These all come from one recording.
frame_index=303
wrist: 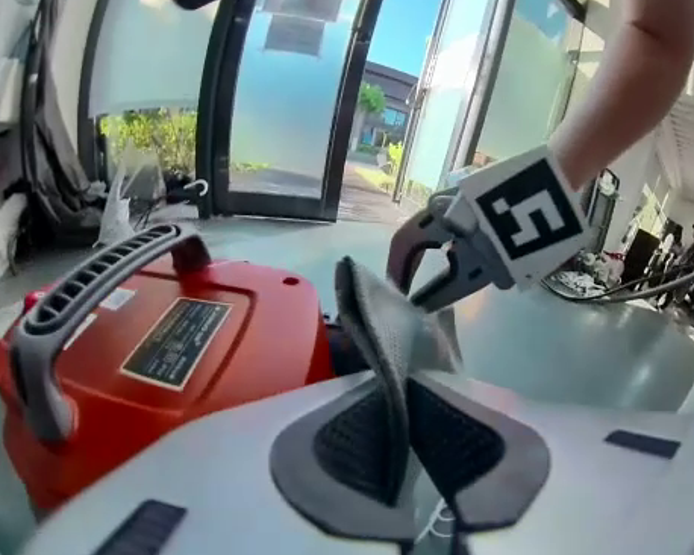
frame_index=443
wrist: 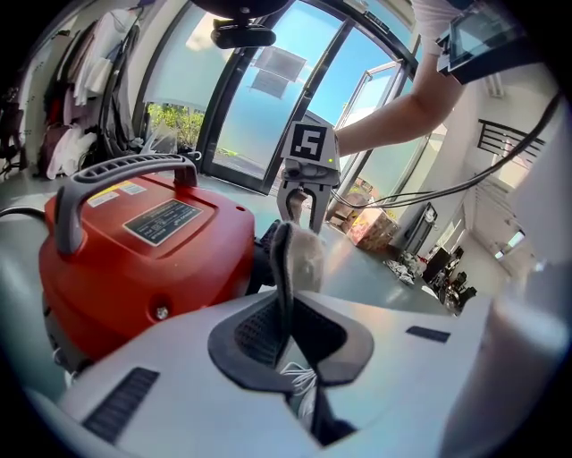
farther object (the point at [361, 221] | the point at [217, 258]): point at [361, 221]
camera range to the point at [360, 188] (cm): 164.2
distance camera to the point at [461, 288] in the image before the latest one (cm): 18.8
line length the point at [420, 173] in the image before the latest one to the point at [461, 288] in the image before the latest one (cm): 184.3
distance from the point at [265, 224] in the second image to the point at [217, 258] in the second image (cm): 93.3
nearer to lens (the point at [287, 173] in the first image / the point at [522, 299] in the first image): point at [522, 299] in the first image
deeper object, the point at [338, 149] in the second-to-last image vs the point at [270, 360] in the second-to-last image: point at [338, 149] in the second-to-last image
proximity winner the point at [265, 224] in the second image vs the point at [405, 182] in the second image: point at [265, 224] in the second image
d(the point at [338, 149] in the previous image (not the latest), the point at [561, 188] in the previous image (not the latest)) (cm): 132.0
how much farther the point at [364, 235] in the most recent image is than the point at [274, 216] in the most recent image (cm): 23.2
